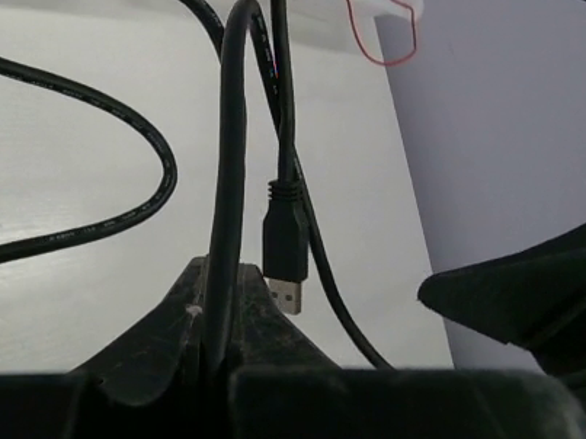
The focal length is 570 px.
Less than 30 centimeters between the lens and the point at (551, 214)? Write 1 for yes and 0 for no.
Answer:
0
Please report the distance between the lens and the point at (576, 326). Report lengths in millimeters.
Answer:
265 millimeters.
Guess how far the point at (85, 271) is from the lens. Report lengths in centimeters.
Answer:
39.9 centimeters.
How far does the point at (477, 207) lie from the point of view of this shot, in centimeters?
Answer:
79.2 centimeters.
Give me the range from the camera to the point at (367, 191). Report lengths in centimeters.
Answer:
70.3 centimeters.
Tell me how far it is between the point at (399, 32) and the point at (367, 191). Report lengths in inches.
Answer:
10.6 inches.
